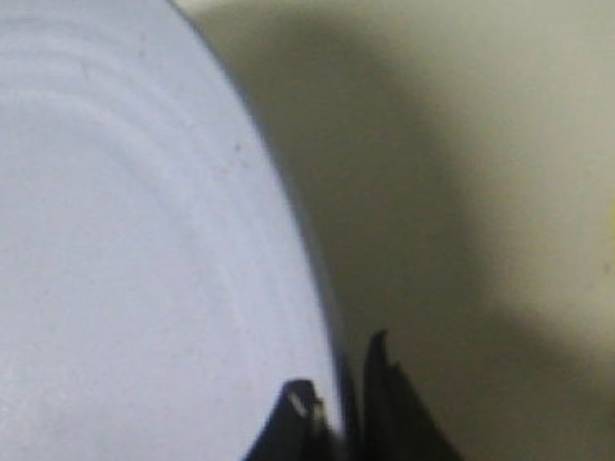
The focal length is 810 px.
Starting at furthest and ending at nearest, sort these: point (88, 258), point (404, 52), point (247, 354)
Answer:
point (404, 52) → point (88, 258) → point (247, 354)

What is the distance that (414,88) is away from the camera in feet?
0.598

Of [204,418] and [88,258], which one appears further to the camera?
[88,258]

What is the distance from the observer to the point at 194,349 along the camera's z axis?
5.67 inches

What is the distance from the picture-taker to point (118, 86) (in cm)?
15.6

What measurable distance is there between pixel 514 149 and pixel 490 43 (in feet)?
0.091

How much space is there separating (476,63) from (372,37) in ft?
0.103

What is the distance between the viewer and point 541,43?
167 millimetres

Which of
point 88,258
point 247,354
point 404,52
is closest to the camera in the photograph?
point 247,354

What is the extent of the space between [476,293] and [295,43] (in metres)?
0.090

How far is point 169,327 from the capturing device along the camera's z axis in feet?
0.486

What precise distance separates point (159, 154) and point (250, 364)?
0.044 m

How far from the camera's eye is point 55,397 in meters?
0.165

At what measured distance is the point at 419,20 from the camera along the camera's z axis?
0.620 feet

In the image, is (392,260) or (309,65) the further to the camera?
(309,65)

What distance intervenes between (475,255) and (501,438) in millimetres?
35

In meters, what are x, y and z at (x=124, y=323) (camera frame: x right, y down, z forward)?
(-0.034, 0.017, 0.155)

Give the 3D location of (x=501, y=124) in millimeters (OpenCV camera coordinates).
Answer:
(40, -22, 165)

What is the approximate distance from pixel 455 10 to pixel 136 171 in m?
0.081

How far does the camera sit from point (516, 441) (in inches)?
5.48

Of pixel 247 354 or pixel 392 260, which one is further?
pixel 392 260

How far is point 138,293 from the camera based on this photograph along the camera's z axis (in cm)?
15.4

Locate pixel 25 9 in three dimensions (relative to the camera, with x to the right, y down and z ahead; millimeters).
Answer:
(-57, -45, 166)
